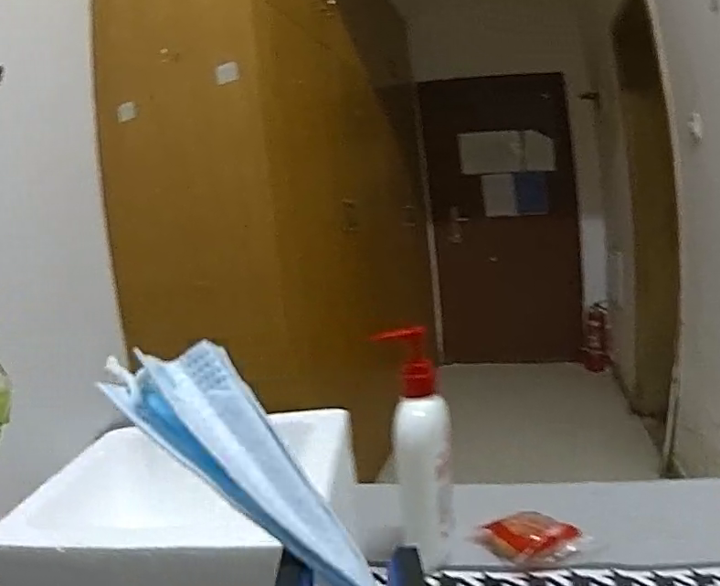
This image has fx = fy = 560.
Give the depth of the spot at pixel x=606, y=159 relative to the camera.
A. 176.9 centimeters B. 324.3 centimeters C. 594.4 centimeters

B

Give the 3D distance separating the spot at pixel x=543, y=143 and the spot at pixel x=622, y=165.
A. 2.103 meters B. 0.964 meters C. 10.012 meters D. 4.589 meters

B

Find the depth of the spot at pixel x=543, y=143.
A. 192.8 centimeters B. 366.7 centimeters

B

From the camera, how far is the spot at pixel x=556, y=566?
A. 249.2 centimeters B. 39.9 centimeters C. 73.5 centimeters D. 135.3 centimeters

B

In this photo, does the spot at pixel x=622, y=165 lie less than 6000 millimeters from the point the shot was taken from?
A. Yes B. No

A

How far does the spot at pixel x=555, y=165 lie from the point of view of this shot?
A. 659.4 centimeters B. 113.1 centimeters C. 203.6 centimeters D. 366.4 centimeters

D

